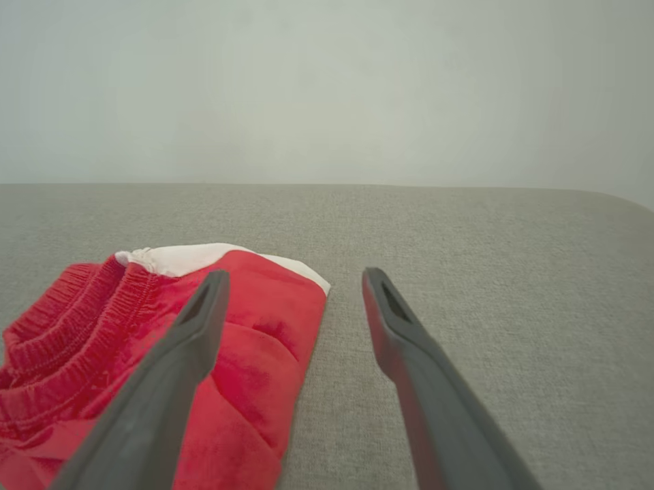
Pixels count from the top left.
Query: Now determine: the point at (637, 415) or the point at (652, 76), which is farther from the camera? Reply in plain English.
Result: Probably the point at (652, 76).
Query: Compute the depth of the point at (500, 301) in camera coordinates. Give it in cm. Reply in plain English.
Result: It's 23.9 cm away.
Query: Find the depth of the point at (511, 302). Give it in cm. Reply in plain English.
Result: 23.9 cm from the camera.
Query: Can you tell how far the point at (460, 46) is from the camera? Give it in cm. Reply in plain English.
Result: About 46.2 cm from the camera.
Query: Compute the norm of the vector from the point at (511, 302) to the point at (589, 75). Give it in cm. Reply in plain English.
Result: Straight line: 41.7 cm.
